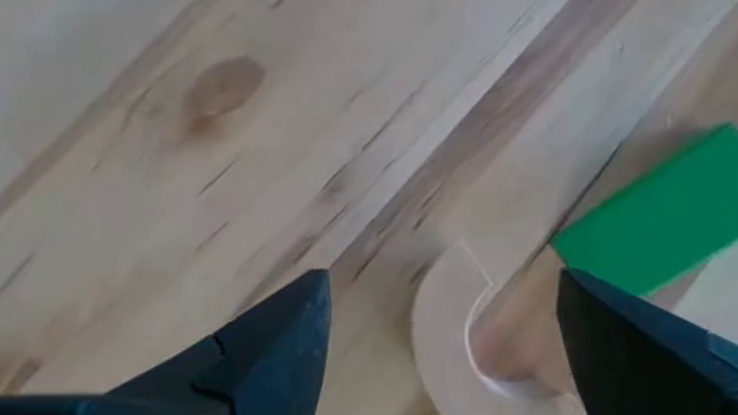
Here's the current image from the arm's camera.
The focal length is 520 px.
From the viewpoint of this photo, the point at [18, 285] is 6.6 in away.
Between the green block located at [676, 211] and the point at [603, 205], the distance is 0.8 in.
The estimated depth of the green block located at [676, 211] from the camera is 5.9 in.
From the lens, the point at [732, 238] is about 5.7 in away.
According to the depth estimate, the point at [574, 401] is 6.1 in from the camera.
